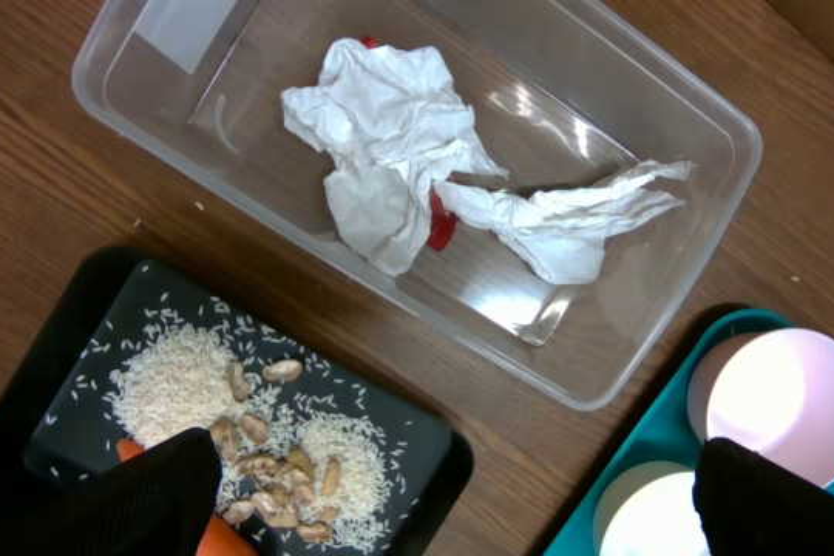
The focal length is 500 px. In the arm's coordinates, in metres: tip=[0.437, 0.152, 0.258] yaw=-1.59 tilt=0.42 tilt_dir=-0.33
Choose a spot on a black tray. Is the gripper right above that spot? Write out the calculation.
Black tray: pixel (47, 439)
Where the gripper would land: (407, 306)
Error right in the image ≈ -0.237 m
Error up in the image ≈ -0.089 m
Image right, in the arm's axes = (cos(yaw), sin(yaw)) = (cos(-1.59), sin(-1.59)) = (-0.019, -1.000)
Image up, in the arm's axes = (-sin(yaw), cos(yaw)) = (1.000, -0.019)
Move = error right × image right + error up × image up = -0.237 × (-0.019, -1.000) + (-0.089) × (1.000, -0.019) = (-0.084, 0.239) m
Target = tip + move = (0.437, 0.152) + (-0.084, 0.239) = (0.353, 0.391) m
Distance to move = √((-0.084)² + 0.239²) = 0.253 m
Lined up (within 0.02 m)? 0.253 ≥ 0.02, so no
